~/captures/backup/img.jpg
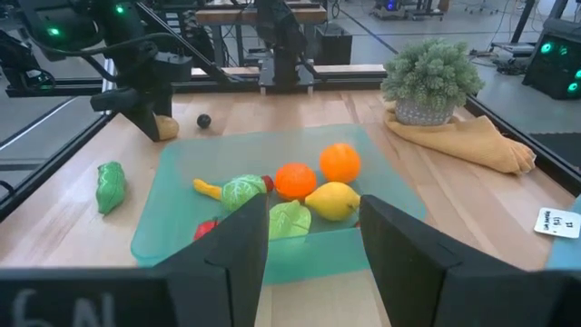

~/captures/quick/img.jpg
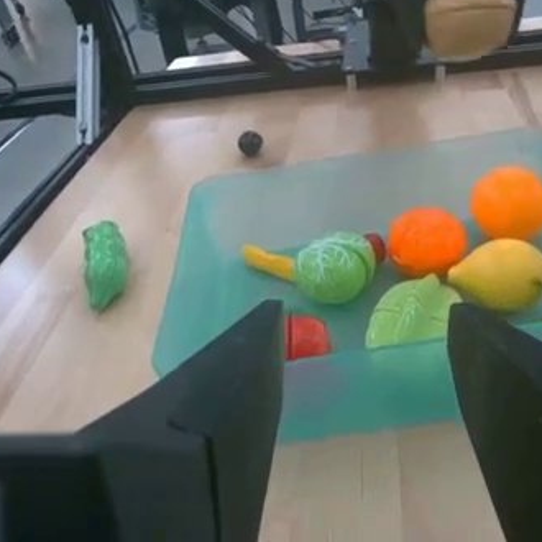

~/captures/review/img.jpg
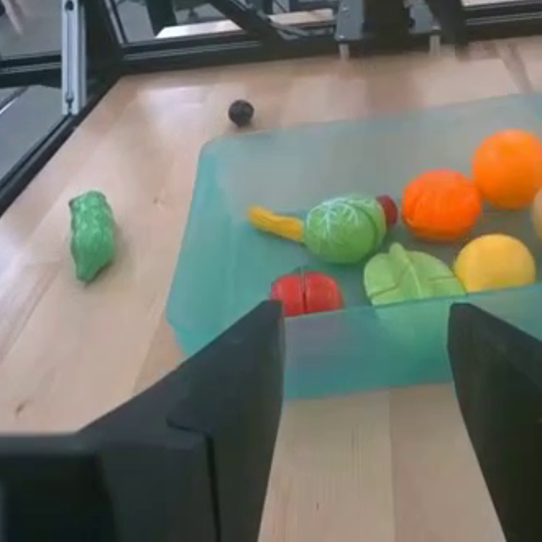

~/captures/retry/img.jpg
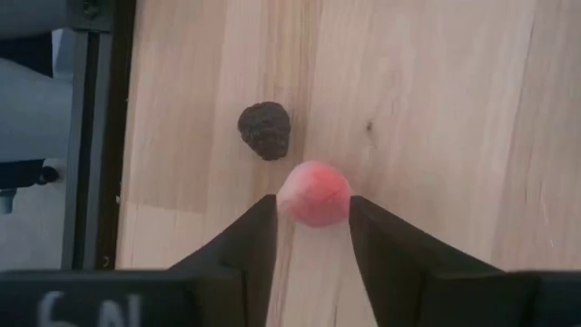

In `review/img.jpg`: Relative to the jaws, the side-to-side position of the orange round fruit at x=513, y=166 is 0.113m right.
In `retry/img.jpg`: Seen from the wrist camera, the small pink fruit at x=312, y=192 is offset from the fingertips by 0.001m left.
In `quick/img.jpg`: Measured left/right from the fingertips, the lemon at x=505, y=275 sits 0.096m right.
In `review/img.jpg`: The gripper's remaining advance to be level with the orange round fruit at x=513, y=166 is 0.245m.
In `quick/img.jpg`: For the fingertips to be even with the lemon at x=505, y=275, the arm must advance 0.187m.
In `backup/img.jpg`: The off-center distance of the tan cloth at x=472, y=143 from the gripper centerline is 0.262m right.
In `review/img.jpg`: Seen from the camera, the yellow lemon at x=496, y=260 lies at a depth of 0.289m.
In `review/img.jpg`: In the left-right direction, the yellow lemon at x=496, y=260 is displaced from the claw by 0.084m right.
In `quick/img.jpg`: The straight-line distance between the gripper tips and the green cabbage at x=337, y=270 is 0.225m.
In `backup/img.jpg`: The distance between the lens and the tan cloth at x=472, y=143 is 0.435m.
